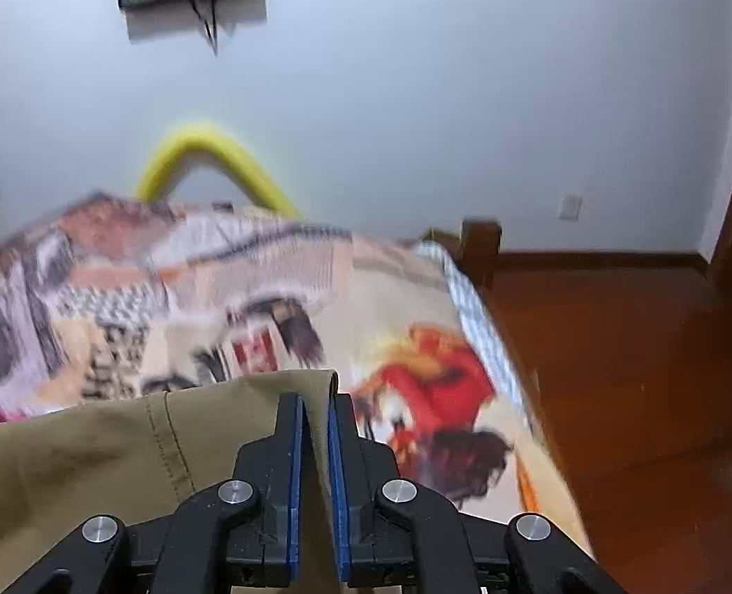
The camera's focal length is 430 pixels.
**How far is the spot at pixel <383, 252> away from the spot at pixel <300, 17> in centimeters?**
Around 96.9 centimetres.

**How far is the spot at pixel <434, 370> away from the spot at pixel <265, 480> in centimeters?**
Around 28.5 centimetres.

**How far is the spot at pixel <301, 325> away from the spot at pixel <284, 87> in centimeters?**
Around 104.0 centimetres.

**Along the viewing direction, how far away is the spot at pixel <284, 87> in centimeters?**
Around 118.4 centimetres.

